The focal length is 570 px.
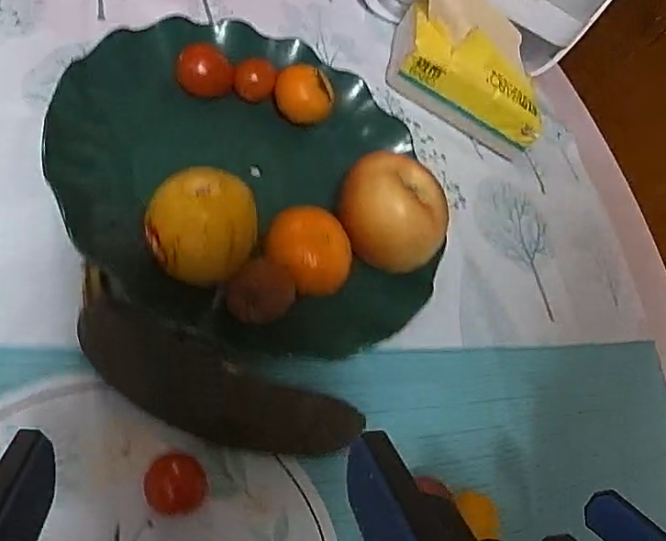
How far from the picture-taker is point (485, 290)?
39.1 cm

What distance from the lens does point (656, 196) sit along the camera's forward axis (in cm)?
171.2

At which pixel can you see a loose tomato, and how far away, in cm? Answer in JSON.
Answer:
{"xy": [174, 482], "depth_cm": 20.8}

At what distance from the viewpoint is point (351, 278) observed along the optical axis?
32.4 centimetres

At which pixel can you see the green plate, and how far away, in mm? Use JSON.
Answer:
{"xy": [105, 137], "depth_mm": 282}

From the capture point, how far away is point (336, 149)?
1.227ft

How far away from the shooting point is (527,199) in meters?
0.481

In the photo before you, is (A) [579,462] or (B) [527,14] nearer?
(A) [579,462]

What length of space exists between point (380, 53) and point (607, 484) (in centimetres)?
40.1

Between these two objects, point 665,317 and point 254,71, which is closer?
point 254,71

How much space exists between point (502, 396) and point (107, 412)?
0.245 metres

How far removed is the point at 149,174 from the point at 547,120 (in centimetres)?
46.7

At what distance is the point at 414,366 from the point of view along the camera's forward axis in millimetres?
326

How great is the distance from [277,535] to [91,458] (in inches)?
3.65

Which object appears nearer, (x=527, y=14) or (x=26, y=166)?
(x=26, y=166)

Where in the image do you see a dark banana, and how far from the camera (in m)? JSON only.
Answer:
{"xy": [197, 384], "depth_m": 0.226}

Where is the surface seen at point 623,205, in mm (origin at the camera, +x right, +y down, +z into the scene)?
(344, -76, 596)

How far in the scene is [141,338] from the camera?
0.737 ft

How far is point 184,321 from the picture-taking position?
24.3 centimetres

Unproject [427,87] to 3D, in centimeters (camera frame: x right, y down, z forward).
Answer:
(8.4, -15.0, 45.0)
